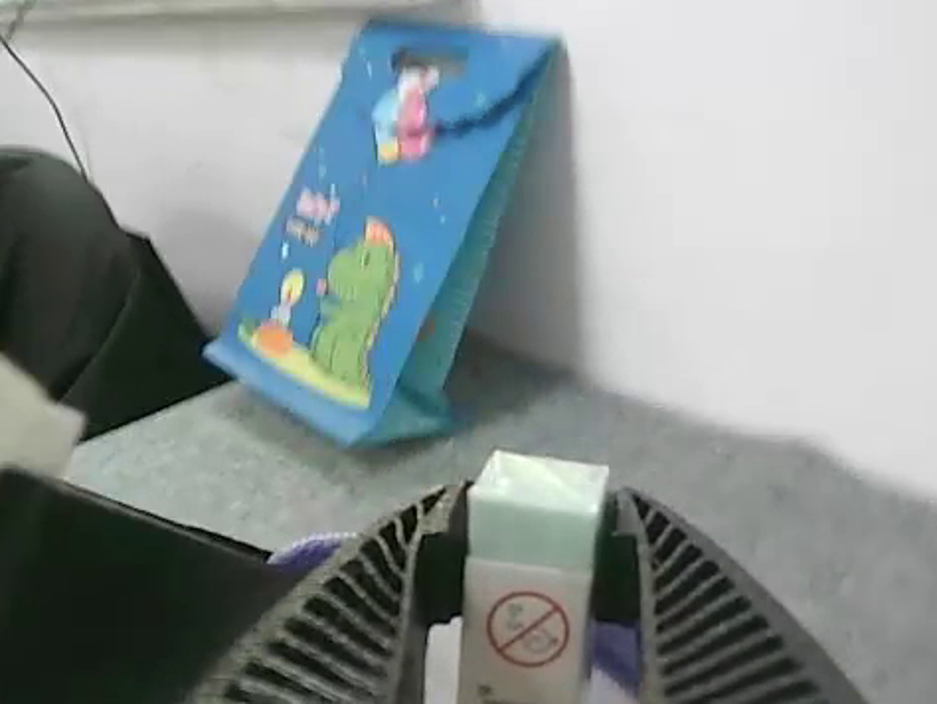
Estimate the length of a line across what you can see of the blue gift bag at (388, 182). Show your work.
Actual span ≈ 26.8 cm
Edges: (314, 427), (436, 24)
Apparent span = √((436 - 314)² + (427 - 24)²) = 421 px
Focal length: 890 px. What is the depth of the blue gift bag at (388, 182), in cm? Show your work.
Distance from the camera = focal length × actual span / apparent span = 890 × 26.8 / 421 = 56.7 cm
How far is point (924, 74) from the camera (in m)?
0.400
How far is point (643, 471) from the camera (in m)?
0.485
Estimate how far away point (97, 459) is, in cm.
52.3
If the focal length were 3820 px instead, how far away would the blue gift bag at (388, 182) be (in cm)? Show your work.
Distance from the camera = focal length × actual span / apparent span = 3820 × 26.8 / 421 = 243.2 cm
